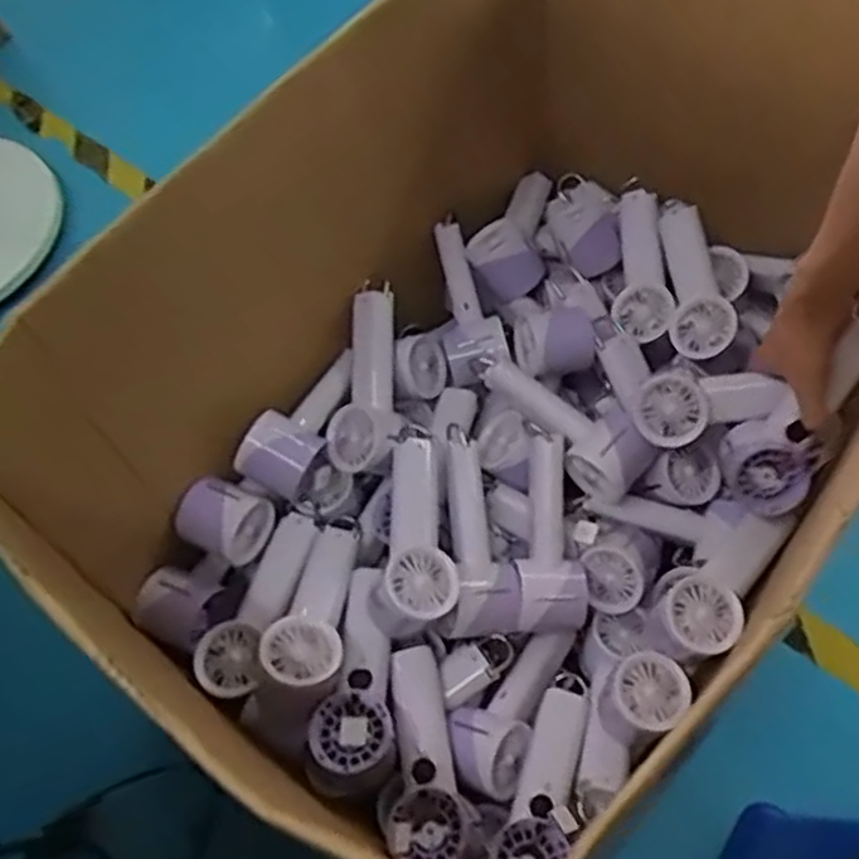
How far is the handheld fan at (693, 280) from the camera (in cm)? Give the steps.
Edges: (690, 205), (705, 360)
Actual size ≈ 15.2 cm
Size in pixels = √((705 - 690)² + (360 - 205)²) = 156 px
Focal length ≈ 860 px
Distance = focal length × actual size / size in pixels = 860 × 15.2 / 156 = 83.8 cm
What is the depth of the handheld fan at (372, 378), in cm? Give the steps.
Edges: (386, 283), (348, 474)
Actual size ≈ 18.7 cm
Size in pixels = √((386 - 348)² + (474 - 283)²) = 195 px
Distance = focal length × actual size / size in pixels = 860 × 18.7 / 195 = 82.5 cm
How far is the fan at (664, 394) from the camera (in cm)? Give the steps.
Edges: (606, 316), (682, 446)
Actual size ≈ 13.9 cm
Size in pixels = √((682 - 606)² + (446 - 316)²) = 151 px
Distance = focal length × actual size / size in pixels = 860 × 13.9 / 151 = 79.2 cm
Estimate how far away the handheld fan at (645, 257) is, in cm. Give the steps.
Edges: (648, 191), (640, 345)
Actual size ≈ 15.6 cm
Size in pixels = √((648 - 640)² + (345 - 191)²) = 154 px
Distance = focal length × actual size / size in pixels = 860 × 15.6 / 154 = 87.1 cm
